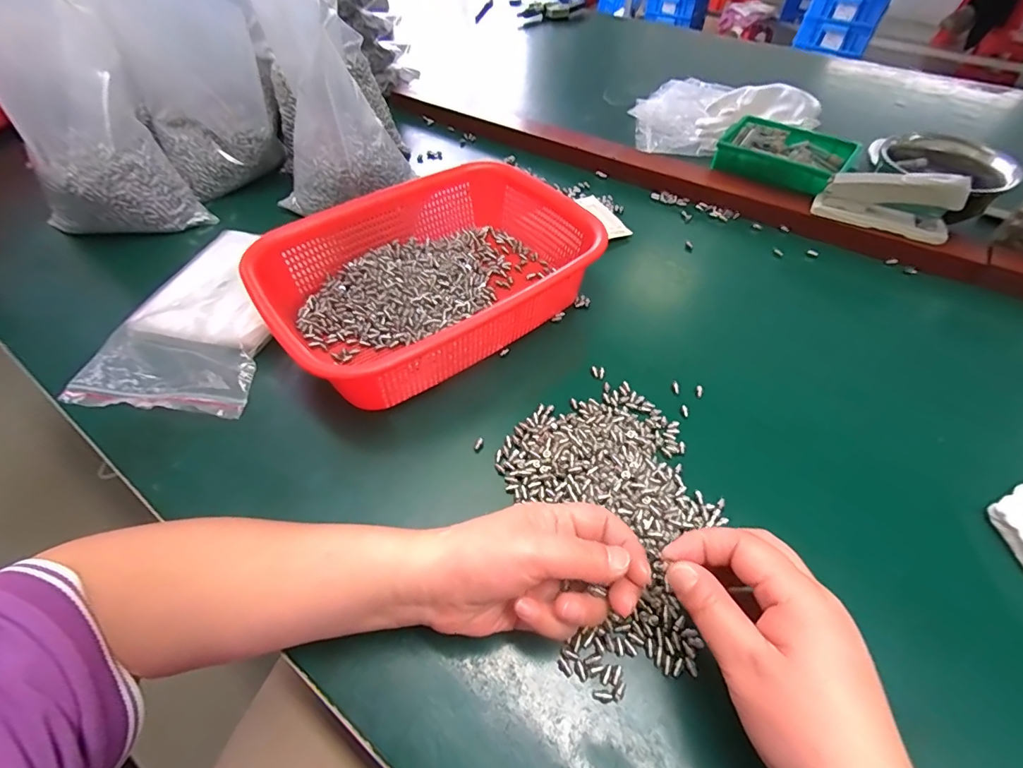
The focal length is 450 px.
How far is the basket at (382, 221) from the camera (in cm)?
42.6
